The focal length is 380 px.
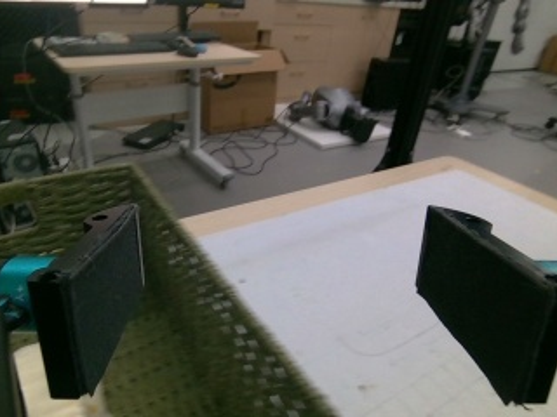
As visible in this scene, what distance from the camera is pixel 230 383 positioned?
24.4cm

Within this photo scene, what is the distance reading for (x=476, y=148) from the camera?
2750 mm

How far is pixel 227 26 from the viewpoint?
2473 mm

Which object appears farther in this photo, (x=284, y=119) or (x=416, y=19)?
(x=416, y=19)

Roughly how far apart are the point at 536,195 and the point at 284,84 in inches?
101.09

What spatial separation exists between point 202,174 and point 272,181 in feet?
1.235

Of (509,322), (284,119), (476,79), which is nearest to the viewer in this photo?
(509,322)

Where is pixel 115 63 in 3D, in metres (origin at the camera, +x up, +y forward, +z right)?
(0.517, 1.290, -0.579)

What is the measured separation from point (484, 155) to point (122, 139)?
7.753 feet

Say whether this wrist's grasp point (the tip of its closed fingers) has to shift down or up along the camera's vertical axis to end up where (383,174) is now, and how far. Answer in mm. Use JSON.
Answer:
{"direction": "up", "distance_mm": 69}

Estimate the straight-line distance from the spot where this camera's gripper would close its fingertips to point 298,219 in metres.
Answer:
0.410

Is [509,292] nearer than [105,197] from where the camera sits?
Yes

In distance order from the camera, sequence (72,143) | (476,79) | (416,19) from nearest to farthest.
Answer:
(72,143) < (416,19) < (476,79)

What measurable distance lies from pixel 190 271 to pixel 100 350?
0.631 feet

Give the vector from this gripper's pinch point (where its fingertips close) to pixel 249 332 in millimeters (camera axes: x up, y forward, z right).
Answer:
(-60, 91, -15)

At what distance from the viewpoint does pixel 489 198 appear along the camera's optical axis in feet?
2.108

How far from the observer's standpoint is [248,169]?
212.7 cm

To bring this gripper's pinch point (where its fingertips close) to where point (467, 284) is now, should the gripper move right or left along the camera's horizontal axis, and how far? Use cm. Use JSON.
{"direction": "right", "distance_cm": 4.2}

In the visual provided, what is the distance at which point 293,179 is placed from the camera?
207.4 cm

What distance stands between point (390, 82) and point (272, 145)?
1442 millimetres

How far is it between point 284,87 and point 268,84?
49.5 centimetres

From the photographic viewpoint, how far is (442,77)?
11.663 feet

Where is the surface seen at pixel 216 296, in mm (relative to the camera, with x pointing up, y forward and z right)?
(-54, 232, -39)

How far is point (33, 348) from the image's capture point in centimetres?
29.7

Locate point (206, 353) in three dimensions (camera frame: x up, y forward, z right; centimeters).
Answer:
(-10.5, 26.9, -5.3)

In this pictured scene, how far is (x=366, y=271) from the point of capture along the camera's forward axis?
1.460 ft

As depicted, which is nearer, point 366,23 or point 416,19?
point 366,23
